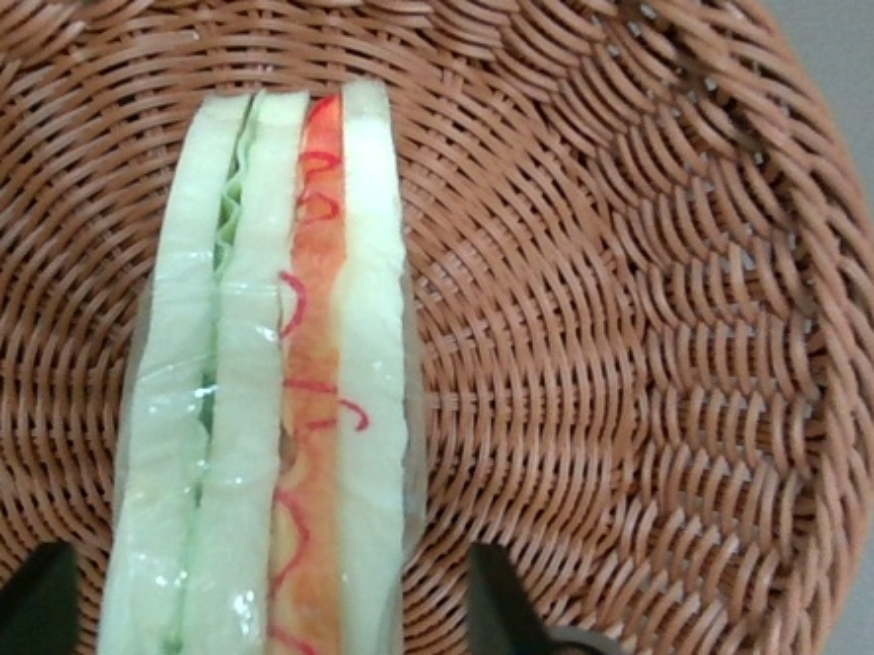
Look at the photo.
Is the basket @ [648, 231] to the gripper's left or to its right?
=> right
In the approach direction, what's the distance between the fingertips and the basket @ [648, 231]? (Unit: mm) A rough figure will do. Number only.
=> 51
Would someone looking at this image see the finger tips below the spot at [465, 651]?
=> no
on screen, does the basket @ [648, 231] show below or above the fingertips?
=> above
